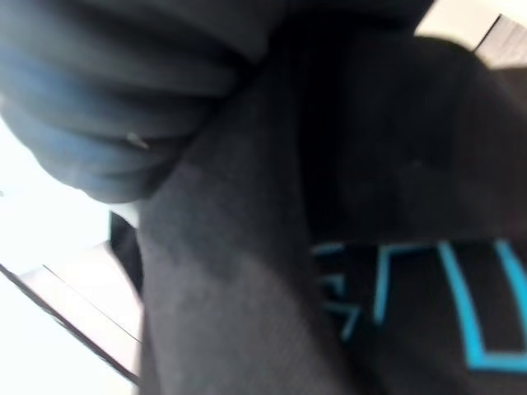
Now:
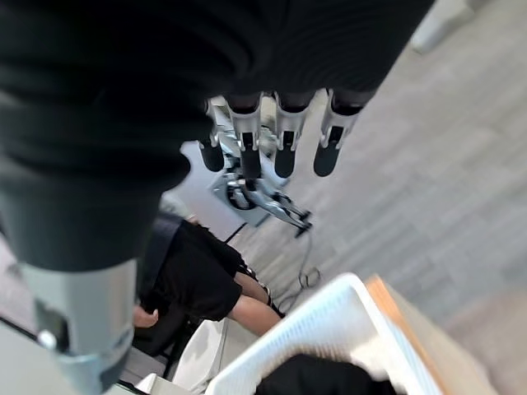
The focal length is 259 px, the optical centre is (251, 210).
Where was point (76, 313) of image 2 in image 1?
moved
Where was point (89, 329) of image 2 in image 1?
moved
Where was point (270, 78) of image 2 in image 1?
on the gripper
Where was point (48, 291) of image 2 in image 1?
moved
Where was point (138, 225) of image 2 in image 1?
on the gripper
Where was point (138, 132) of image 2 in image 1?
on the gripper
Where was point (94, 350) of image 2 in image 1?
moved
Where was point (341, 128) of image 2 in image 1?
moved
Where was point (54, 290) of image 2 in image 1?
moved
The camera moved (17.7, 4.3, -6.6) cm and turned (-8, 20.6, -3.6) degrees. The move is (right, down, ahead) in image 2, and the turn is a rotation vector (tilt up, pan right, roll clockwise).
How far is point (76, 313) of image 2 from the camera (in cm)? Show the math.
Same point in image 1: it moved, so can't triangulate
Estimated depth ~ 6.6 cm
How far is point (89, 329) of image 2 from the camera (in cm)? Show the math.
Same point in image 1: it moved, so can't triangulate
Estimated depth ~ 7.0 cm
